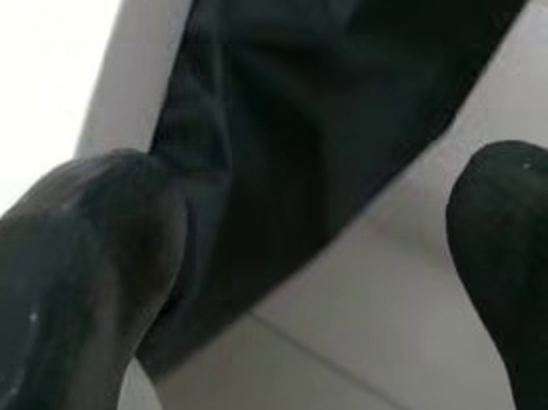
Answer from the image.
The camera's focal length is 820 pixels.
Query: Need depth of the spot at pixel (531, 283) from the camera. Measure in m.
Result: Around 0.083 m.
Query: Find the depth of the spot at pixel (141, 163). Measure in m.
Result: About 0.093 m from the camera.
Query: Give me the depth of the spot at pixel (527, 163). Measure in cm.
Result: The camera is 9.1 cm from the spot at pixel (527, 163).
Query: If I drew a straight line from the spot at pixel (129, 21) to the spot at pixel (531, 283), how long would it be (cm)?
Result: They're about 10.2 cm apart.
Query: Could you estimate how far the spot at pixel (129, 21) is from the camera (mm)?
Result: Looks like 157 mm.
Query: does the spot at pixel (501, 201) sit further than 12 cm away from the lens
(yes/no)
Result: No.
